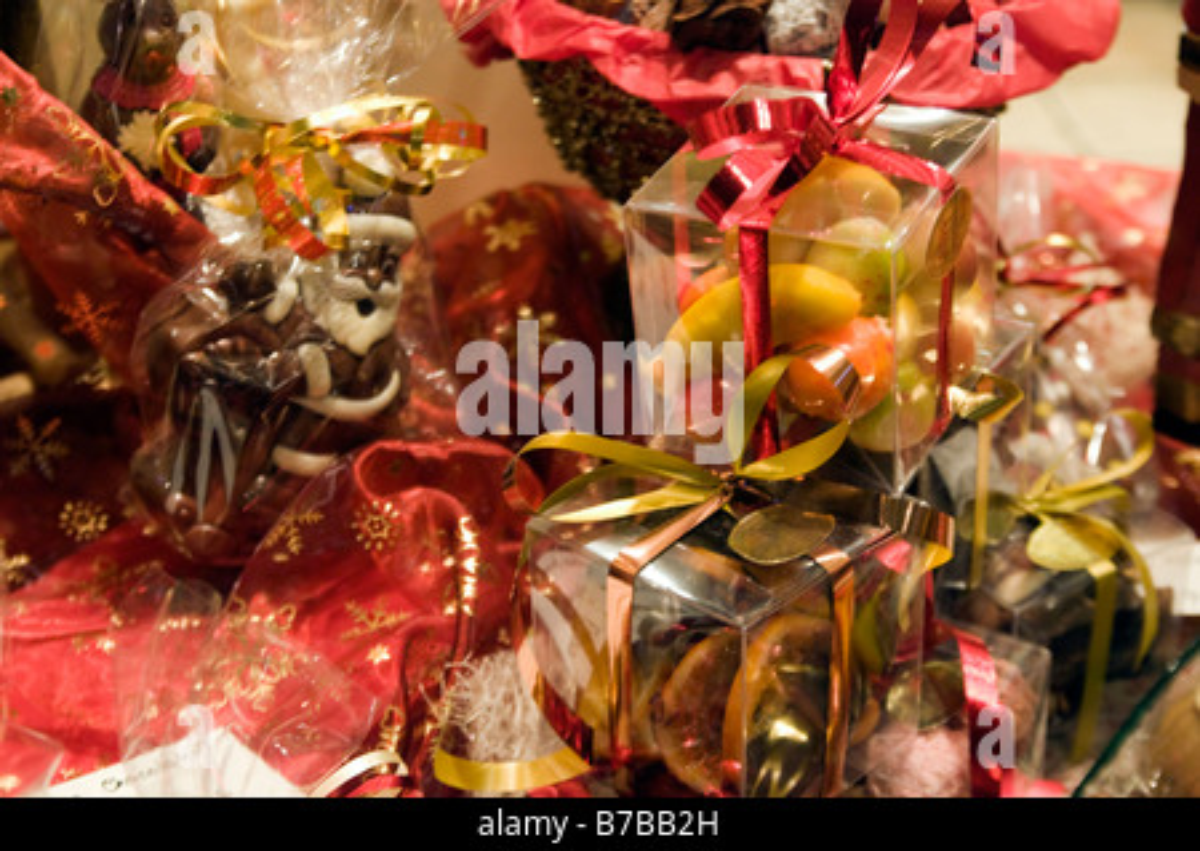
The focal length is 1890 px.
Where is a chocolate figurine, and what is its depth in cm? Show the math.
Location: (270, 382)
Edges: (161, 521), (404, 209)
Size in the image = sqrt((404 - 161)**2 + (521 - 209)**2) = 395 px
Actual size ~ 10.6 cm
Depth = focal length * actual size / size in the image = 1890 * 10.6 / 395 = 50.7 cm
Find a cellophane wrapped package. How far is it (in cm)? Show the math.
Location: (732, 644)
Edges: (529, 665), (924, 612)
Size in the image = sqrt((924 - 529)**2 + (665 - 612)**2) = 399 px
Actual size ~ 9.4 cm
Depth = focal length * actual size / size in the image = 1890 * 9.4 / 399 = 44.5 cm
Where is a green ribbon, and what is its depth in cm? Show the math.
Location: (1092, 556)
Edges: (1086, 753), (1113, 412)
Size in the image = sqrt((1113 - 1086)**2 + (753 - 412)**2) = 342 px
Actual size ~ 9.5 cm
Depth = focal length * actual size / size in the image = 1890 * 9.5 / 342 = 52.5 cm
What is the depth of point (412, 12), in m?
0.514
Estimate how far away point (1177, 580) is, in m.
0.528
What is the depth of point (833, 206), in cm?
44.5
